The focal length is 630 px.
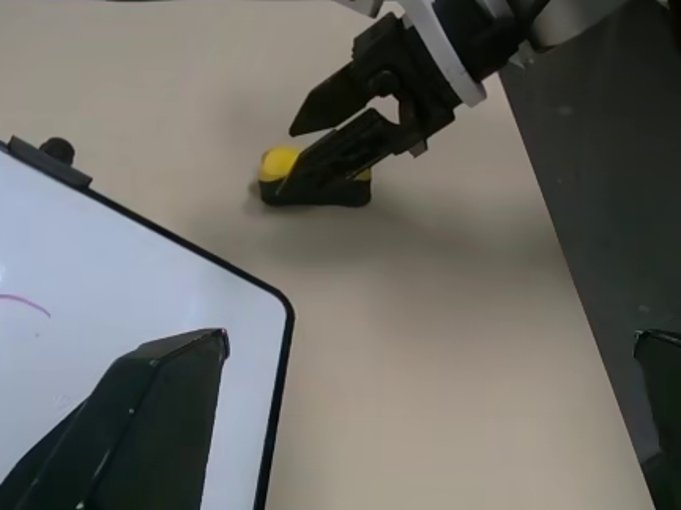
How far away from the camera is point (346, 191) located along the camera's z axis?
0.380 m

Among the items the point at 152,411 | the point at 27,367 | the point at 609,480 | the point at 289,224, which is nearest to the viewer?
the point at 152,411

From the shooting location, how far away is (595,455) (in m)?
0.274

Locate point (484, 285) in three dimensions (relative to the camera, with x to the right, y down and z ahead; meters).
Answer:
(0.080, 0.017, 0.340)

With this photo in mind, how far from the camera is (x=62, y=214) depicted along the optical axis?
0.242 m

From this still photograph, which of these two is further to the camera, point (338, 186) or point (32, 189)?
point (338, 186)

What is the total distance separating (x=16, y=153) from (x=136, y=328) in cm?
8.4

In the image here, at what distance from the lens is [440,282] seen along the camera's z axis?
33.8 cm

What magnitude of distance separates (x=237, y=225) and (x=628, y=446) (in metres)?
0.238

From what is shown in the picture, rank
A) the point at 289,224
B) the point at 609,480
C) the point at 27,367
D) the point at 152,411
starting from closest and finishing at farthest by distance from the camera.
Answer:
the point at 152,411
the point at 27,367
the point at 609,480
the point at 289,224

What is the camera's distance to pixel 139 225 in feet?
0.860

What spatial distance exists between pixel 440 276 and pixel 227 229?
12.4 centimetres

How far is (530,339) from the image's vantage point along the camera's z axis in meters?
0.319

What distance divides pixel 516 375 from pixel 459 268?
7.3cm

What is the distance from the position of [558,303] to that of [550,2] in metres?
0.155

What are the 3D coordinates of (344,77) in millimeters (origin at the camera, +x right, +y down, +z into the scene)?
(3, -98, 353)

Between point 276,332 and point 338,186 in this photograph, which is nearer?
point 276,332

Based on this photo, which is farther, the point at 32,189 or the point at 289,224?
the point at 289,224

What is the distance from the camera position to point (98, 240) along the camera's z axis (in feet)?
0.806

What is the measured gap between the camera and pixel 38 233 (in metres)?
0.231

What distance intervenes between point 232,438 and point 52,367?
0.066 m

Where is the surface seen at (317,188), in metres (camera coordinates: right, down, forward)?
(-0.013, -0.039, 0.369)

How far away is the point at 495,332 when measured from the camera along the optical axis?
319 mm
